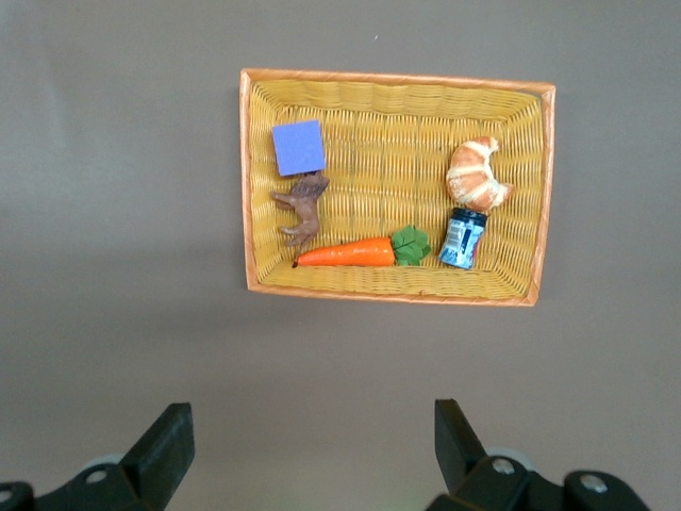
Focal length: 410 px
Is pixel (x=292, y=153) further away from the camera than pixel (x=185, y=225)? True or false?
false

Which object has the greater depth, pixel (x=35, y=411) or pixel (x=332, y=38)?
pixel (x=35, y=411)

Camera-to-pixel (x=616, y=207) range?
58.5 centimetres

I want to know how far pixel (x=304, y=428) is from the camera.
63.8 centimetres

